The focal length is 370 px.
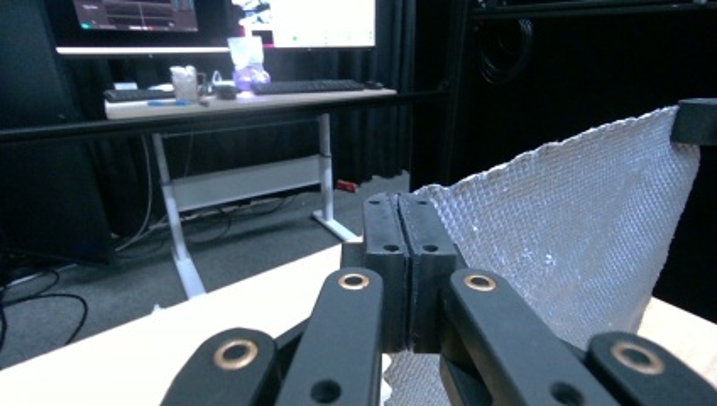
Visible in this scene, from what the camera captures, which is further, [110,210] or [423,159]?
[110,210]

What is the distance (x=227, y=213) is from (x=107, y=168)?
0.615m

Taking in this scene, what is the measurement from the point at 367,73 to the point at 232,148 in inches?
37.32

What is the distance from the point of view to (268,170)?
5.691 feet

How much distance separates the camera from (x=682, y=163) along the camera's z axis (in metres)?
0.214

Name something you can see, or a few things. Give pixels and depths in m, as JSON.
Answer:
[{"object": "waffle-textured fabric", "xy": [574, 235], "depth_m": 0.197}]

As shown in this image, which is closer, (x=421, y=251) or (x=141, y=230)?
(x=421, y=251)

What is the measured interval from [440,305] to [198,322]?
0.425 meters

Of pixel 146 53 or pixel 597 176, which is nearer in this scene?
pixel 597 176

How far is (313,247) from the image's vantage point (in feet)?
5.837

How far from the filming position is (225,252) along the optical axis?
172.2 centimetres

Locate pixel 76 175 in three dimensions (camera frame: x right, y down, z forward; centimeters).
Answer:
(-96.3, -9.7, 124.4)

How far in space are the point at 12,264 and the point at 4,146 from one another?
1.169m

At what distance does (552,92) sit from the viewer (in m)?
1.271

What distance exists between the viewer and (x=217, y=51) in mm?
1448

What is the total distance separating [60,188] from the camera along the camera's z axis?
1294mm

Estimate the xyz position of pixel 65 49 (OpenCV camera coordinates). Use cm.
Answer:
(-93.0, -48.7, 115.3)

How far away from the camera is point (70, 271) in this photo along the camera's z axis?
1.582 metres
